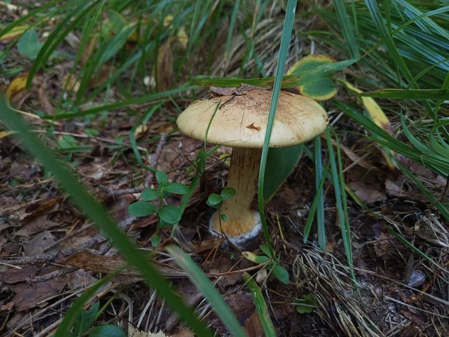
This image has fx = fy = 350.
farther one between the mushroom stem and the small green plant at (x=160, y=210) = The mushroom stem
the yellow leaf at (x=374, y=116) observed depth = 261 mm
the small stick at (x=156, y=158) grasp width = 7 mm
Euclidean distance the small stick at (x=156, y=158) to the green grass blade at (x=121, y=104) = 55 mm
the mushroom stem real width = 21 mm
